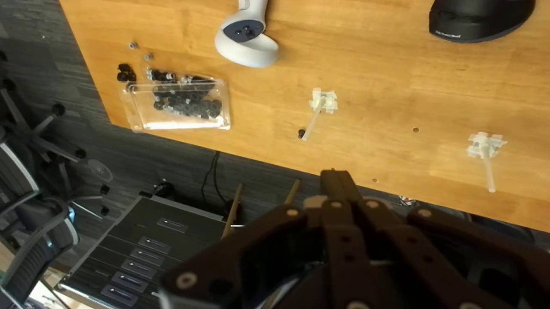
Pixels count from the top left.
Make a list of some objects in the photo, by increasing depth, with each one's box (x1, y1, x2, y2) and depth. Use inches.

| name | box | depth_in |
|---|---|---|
| black computer mouse | [429, 0, 535, 43] | 14.5 |
| translucent plastic stick | [481, 145, 496, 193] | 18.9 |
| white VR controller | [215, 0, 278, 68] | 19.5 |
| clear plastic container | [123, 76, 230, 131] | 24.8 |
| black drawer cabinet | [57, 196, 225, 309] | 69.4 |
| wooden stick | [222, 183, 243, 239] | 78.0 |
| black office chair | [0, 197, 79, 309] | 93.9 |

